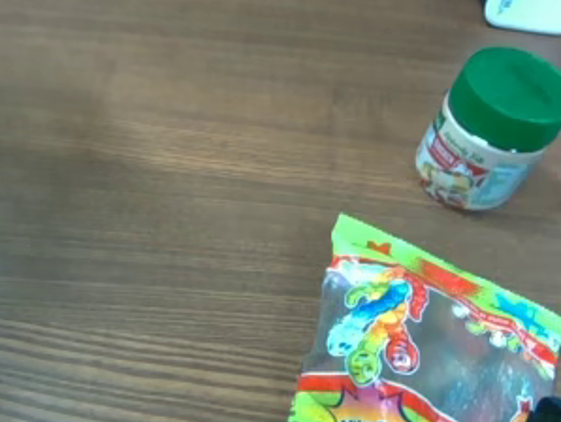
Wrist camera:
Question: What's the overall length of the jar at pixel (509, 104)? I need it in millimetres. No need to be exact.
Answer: 102

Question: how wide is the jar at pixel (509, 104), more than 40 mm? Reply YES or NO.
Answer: YES

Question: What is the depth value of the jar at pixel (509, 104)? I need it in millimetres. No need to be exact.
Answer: 341

